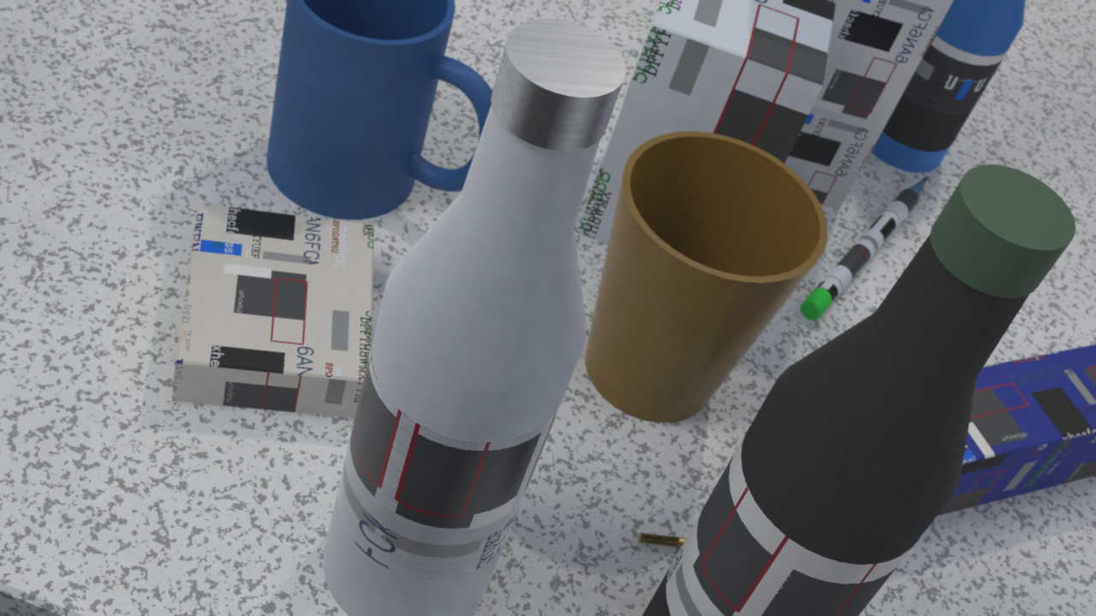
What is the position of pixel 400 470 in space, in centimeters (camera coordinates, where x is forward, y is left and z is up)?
(41.4, 4.4, -4.9)

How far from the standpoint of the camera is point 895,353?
36.5 cm

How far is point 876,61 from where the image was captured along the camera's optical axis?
63.4 cm

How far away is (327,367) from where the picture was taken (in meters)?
0.520

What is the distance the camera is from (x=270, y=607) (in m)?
0.475

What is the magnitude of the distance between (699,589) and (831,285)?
0.238 m

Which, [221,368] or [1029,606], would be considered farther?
[1029,606]

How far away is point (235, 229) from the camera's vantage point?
0.556 metres

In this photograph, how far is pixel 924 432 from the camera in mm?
372

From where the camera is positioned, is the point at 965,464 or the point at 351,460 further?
the point at 965,464

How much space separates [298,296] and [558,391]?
0.175 m

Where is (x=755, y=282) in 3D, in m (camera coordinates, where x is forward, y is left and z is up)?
(0.496, -0.074, 0.009)

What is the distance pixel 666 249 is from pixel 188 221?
0.703ft

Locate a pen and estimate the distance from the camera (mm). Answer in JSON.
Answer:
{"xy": [860, 252], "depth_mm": 664}

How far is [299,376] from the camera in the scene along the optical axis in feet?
1.691

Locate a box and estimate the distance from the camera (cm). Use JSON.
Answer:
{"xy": [276, 312], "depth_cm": 53.2}

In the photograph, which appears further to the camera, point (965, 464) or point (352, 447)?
point (965, 464)

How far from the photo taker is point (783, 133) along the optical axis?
0.575 m

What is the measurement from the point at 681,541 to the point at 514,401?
0.549 ft
